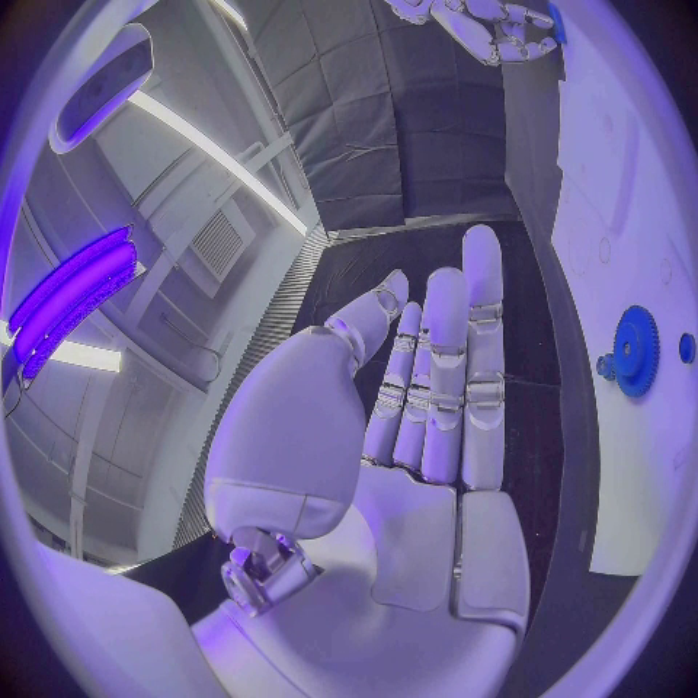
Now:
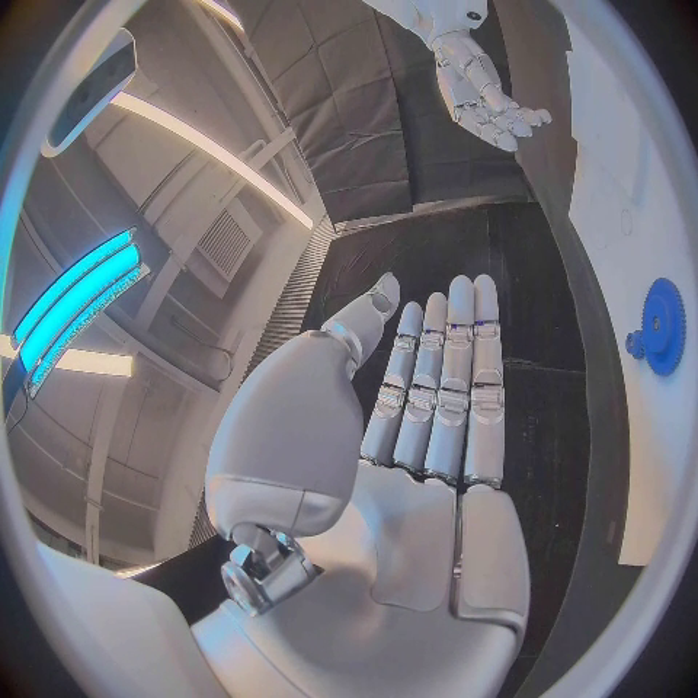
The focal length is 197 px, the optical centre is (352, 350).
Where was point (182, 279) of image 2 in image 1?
[173, 277]
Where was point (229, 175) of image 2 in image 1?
[225, 175]
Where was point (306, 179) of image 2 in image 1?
[301, 185]
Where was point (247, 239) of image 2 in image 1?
[241, 240]
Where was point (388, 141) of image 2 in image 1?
[384, 155]
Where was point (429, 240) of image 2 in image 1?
[419, 254]
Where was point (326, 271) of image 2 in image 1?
[317, 278]
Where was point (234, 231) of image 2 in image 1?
[228, 232]
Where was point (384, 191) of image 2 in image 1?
[378, 203]
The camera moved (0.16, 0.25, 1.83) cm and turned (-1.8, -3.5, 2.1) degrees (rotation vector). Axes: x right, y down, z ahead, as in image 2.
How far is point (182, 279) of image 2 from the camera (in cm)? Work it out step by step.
Same point in image 1: (173, 277)
Lens distortion: too large to triangulate
Depth ≈ 125.0 cm
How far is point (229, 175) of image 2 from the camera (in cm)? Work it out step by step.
Same point in image 1: (225, 175)
Lens distortion: too large to triangulate
Depth ≈ 135.7 cm
